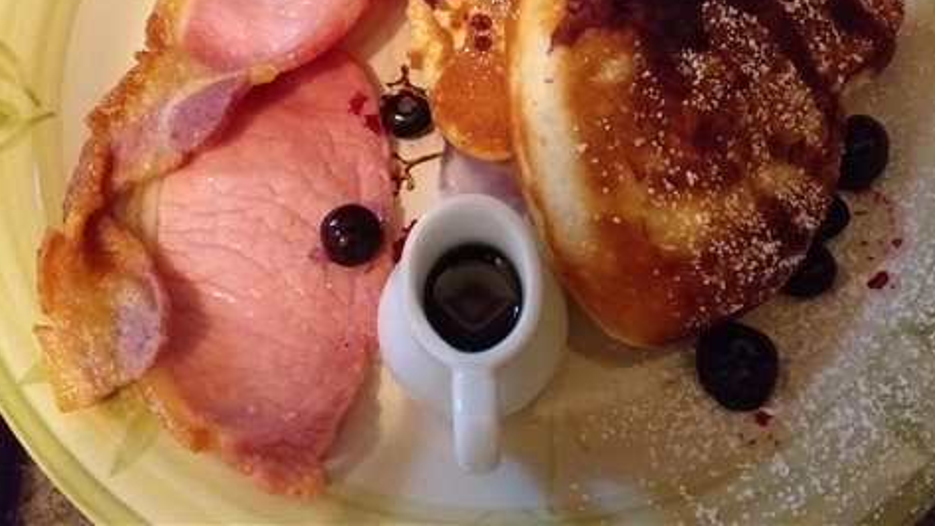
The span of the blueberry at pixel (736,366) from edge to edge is 0.7 inches.
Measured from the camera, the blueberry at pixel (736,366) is 14.9 inches away.
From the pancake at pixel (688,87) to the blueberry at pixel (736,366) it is 2.3 inches.
